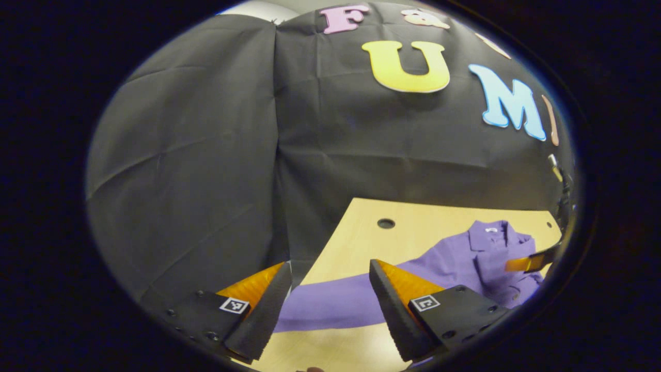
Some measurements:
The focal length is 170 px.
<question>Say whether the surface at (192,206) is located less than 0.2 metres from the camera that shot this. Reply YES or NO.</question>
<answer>NO.</answer>
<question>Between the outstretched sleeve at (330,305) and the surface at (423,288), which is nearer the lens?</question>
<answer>It looks like the surface at (423,288) is nearer.</answer>
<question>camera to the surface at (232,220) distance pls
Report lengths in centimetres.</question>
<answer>Maybe 58.4 centimetres.</answer>
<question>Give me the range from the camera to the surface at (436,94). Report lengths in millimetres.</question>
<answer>Its depth is about 446 millimetres.</answer>
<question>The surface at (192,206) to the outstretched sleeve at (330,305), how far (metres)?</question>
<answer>Somewhere around 0.526 metres.</answer>
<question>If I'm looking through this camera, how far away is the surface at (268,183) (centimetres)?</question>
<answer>Around 80.8 centimetres.</answer>
